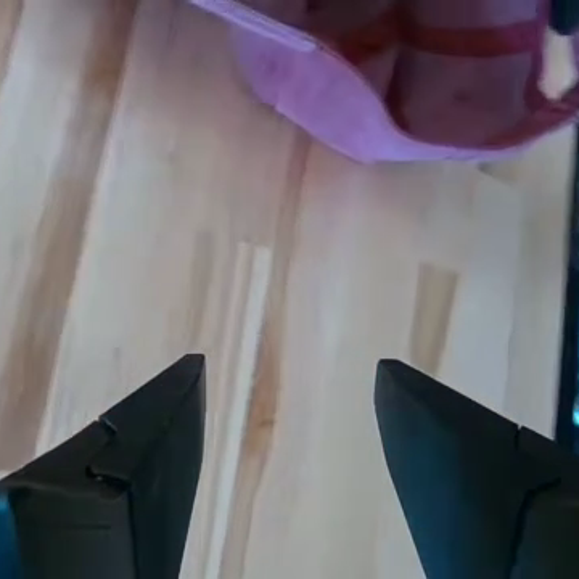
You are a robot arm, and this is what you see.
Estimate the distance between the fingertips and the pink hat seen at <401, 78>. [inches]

9.3

